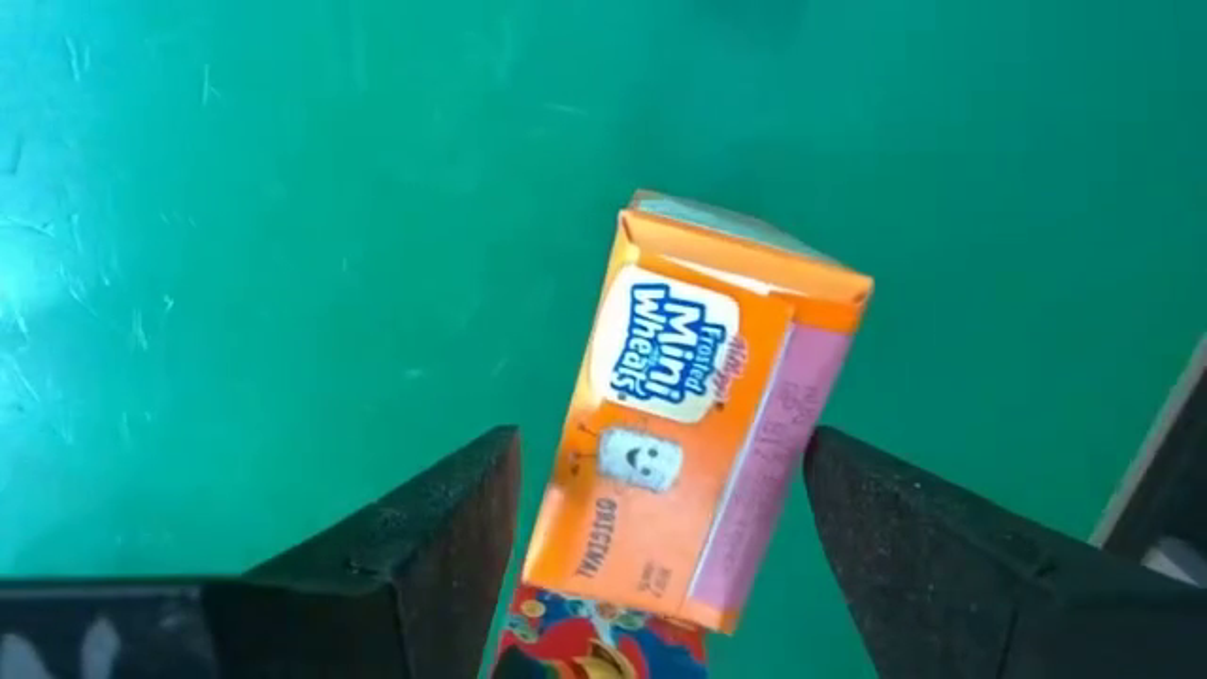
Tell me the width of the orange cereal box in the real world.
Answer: 3.9 cm.
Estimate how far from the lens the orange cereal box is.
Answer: 10.0 cm.
